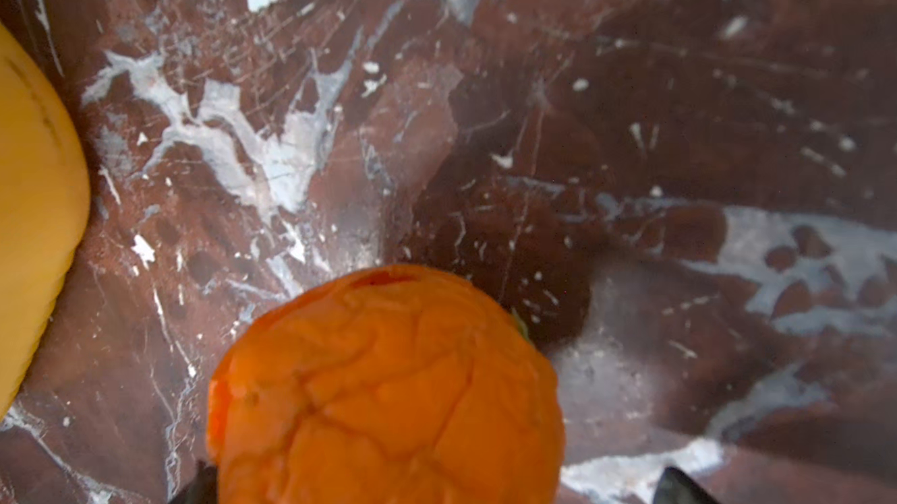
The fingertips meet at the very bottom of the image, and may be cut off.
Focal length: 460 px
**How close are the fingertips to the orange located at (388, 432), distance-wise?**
3.0 cm

